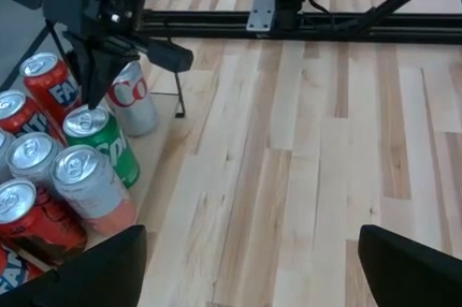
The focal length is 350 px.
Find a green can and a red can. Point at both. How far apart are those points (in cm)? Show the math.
Green can: pixel (92, 129), depth ≈ 40.9 cm
Red can: pixel (49, 82), depth ≈ 49.0 cm
Difference across the image ≈ 12.1 cm
Depth difference = 49.0 - 40.9 = 8.1 cm
Straight-line distance = √(difference across the image² + depth difference²) = √(12.1² + 8.1²) = 14.6 cm
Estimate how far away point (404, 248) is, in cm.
8.6
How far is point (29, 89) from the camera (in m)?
0.49
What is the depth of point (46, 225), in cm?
37.4
